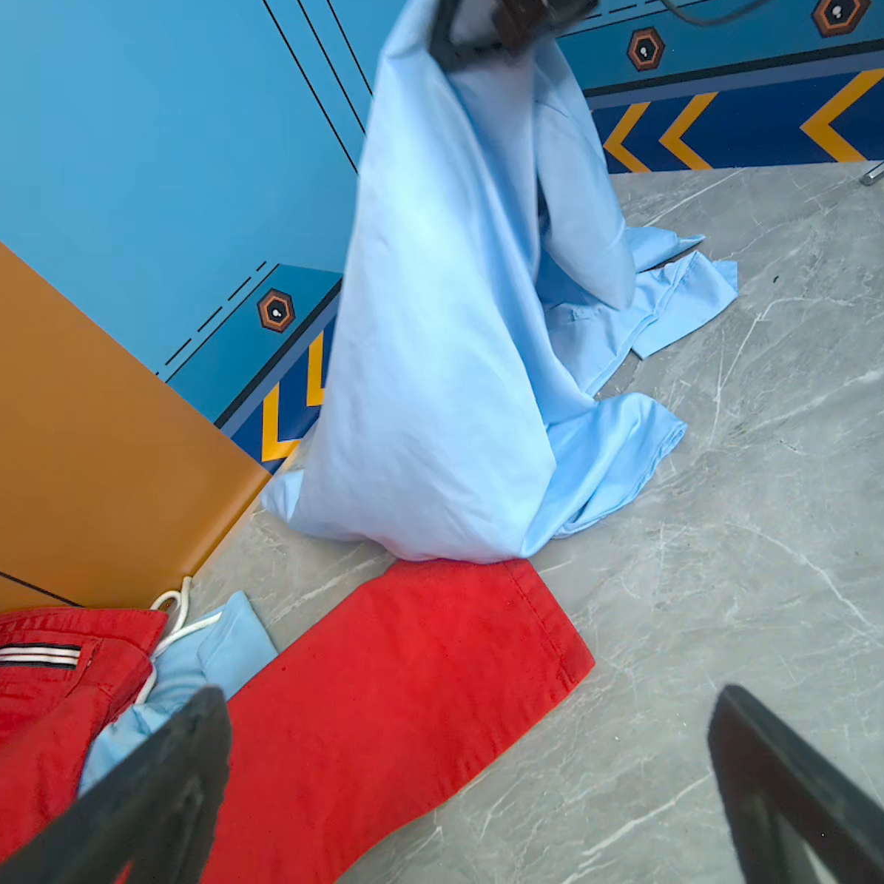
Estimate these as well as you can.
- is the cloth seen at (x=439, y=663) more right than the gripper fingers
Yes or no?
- No.
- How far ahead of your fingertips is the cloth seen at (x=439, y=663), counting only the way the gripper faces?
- Roughly 197 mm ahead of the tips.
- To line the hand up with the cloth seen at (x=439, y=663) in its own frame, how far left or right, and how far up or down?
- It's 27 mm to the left and 221 mm down.
